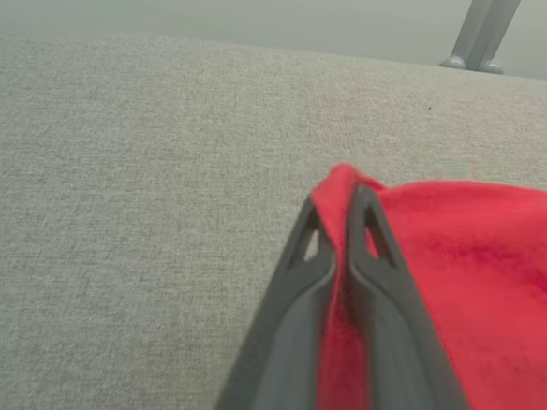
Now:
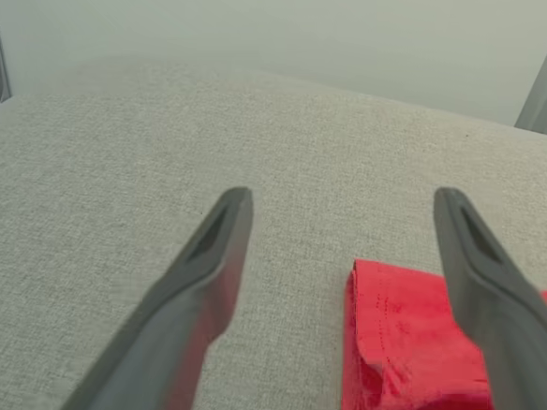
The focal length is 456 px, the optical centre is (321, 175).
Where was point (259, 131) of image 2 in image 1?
[109, 168]
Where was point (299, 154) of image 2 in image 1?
[184, 208]
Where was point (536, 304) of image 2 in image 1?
on the gripper
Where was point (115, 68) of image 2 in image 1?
out of view
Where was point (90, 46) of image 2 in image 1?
out of view
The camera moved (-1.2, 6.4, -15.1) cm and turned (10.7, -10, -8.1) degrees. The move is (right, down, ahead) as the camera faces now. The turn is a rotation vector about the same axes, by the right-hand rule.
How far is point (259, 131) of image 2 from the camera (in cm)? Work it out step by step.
Match in image 1: (109, 168)
Lens distortion: small
With the camera's turn undone = (109, 168) rotated by (-10.7, 10, 8.1) degrees = (195, 229)
Disparity in y = 229 - 131 = 98 px
Pixels from centre = 229 - 175 = 54 px
Depth = (focal length * move down - pixels from centre * move ahead) / disparity = (456 * 6.4 - 54 * (-15.1)) / 98 = (2918.4 - (-815.4)) / 98 = 3733.8 / 98 = 38.1 cm
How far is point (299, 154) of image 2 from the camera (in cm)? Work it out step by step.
Match in image 1: (184, 208)
Lens distortion: small
With the camera's turn undone = (184, 208) rotated by (-10.7, 10, 8.1) degrees = (255, 279)
Disparity in y = 279 - 154 = 125 px
Pixels from centre = 279 - 175 = 104 px
Depth = (focal length * move down - pixels from centre * move ahead) / disparity = (456 * 6.4 - 104 * (-15.1)) / 125 = (2918.4 - (-1570.4)) / 125 = 4488.8 / 125 = 35.9 cm
